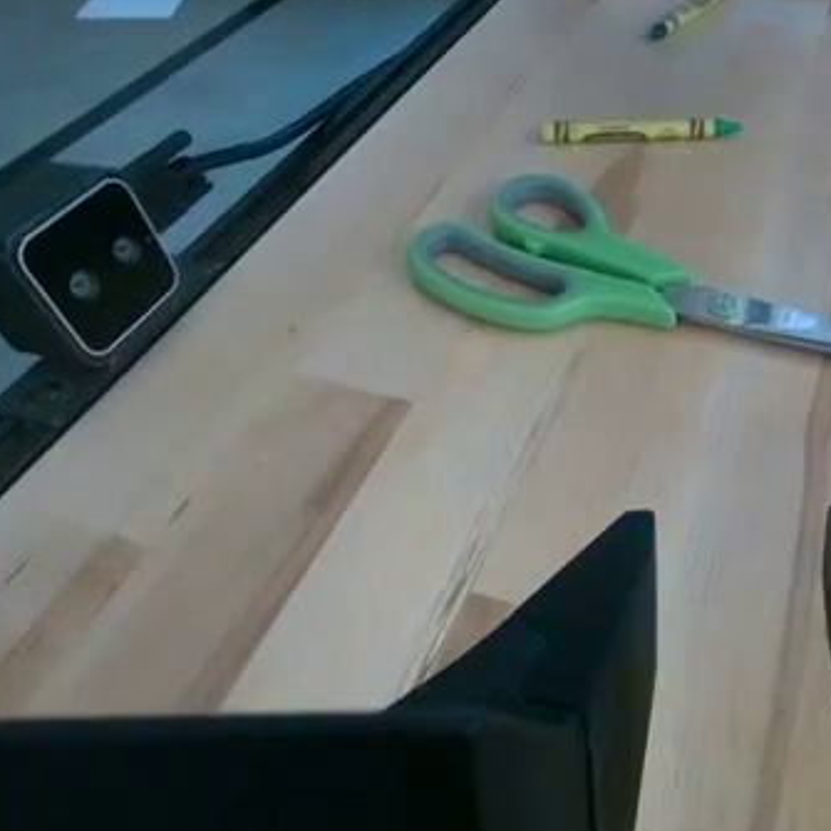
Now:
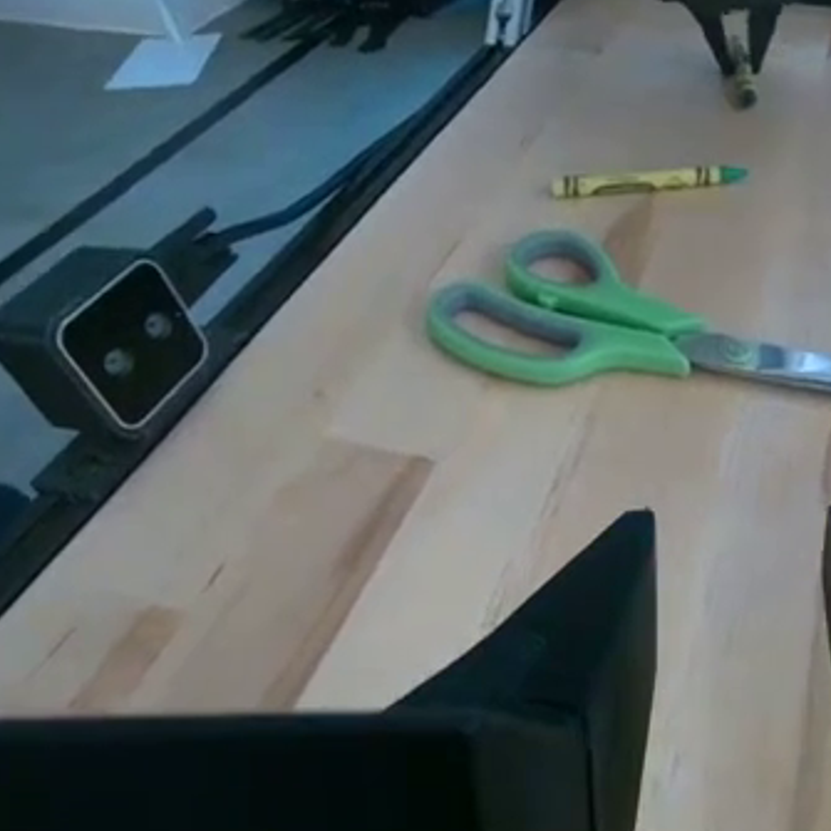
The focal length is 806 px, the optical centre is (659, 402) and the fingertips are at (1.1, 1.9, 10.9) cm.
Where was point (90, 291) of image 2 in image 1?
[55, 207]
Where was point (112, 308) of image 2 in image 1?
[79, 228]
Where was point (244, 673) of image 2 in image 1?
[207, 608]
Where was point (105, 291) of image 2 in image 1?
[71, 208]
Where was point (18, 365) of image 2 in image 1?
out of view
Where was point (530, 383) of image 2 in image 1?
[513, 328]
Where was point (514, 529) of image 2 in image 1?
[490, 474]
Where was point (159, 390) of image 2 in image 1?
[127, 318]
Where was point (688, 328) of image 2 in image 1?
[675, 280]
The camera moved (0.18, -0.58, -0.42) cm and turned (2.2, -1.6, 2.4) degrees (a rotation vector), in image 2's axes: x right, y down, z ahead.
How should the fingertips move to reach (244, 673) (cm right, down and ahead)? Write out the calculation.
Match in image 1: (207, 608)
Lens distortion: small
Without the rotation = (207, 608) rotated by (-2.2, 1.6, -2.4) degrees = (241, 656)
Shift in y = 656 - 673 = -17 px
Pixels from centre = 656 - 402 = 254 px
Depth = (focal length * move down - pixels from centre * move ahead) / shift = (806 * (-0.58) - 254 * (-0.42)) / (-17) = (-467.48 - (-106.68)) / (-17) = -360.8 / (-17) = 21.2 cm
Right of the camera = (x - centre x) * depth / focal length = (244 - 659) * 21.2 / 806 = -10.9 cm
Down from the camera = (y - centre y) * depth / focal length = (673 - 402) * 21.2 / 806 = 7.1 cm
Offset = (right, down, depth) - fingertips = (-10.9, 7.1, 21.2) - (1.1, 1.9, 10.9) = (-12.0, 5.2, 10.3) cm
Between the fingers? no
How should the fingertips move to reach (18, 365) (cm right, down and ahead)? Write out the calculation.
Match in image 1: out of view, so can't triangulate
Depth ~ 23.5 cm
Right of the camera ~ -19.0 cm
Down from the camera ~ -1.1 cm
Offset = (right, down, depth) - fingertips = (-19.0, -1.1, 23.5) - (1.1, 1.9, 10.9) = (-20.1, -3.0, 12.6) cm
Between the fingers? no
